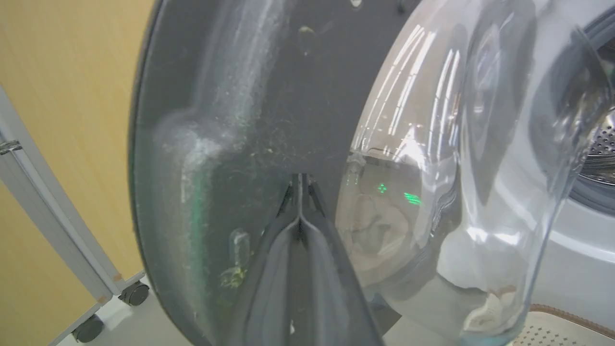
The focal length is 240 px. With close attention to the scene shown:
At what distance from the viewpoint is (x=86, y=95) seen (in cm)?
36.6

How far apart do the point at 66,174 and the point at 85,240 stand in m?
0.150

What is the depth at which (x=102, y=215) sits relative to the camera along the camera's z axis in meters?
0.454

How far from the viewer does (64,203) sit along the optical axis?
1.324 feet

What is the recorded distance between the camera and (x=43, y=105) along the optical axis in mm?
335

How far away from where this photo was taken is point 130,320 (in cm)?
59.7

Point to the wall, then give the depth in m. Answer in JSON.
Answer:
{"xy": [57, 71], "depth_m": 0.331}

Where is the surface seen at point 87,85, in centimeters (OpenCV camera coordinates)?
(-34.5, -13.0, 36.2)

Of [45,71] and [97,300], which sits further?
[97,300]

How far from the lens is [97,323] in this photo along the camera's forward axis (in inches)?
21.92

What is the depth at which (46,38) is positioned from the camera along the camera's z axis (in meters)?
0.307

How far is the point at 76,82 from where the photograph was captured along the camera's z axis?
13.81 inches

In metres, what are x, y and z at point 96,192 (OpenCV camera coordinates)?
(-0.388, 0.049, 0.430)

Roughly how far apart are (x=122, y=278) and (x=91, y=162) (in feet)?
0.994

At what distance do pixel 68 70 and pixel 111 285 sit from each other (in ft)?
1.528

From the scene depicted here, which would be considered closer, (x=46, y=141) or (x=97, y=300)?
(x=46, y=141)

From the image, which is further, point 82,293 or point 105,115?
point 82,293

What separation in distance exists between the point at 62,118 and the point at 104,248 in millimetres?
282
